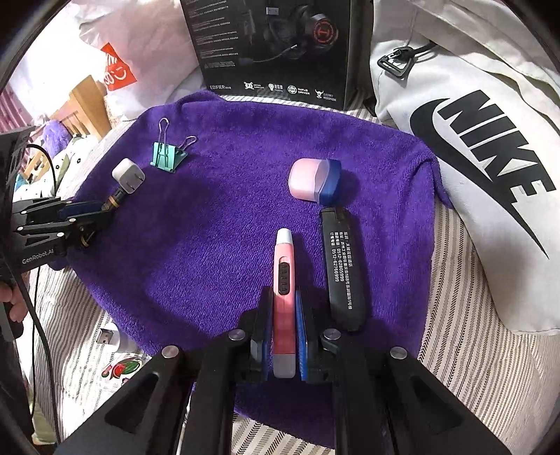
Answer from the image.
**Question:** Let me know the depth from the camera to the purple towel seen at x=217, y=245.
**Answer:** 148 mm

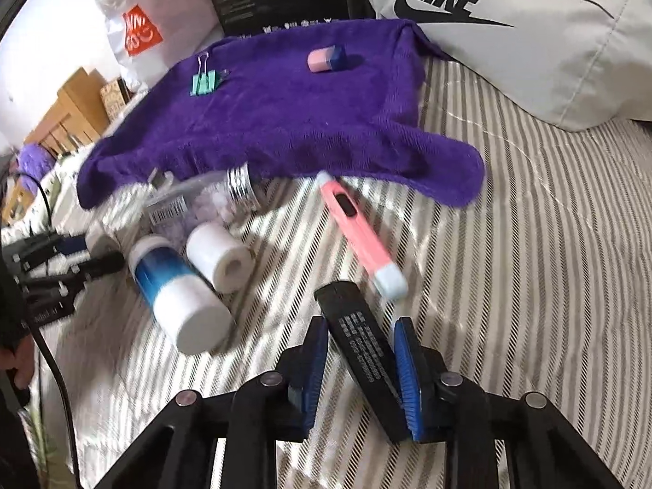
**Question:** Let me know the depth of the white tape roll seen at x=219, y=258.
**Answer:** 129 mm

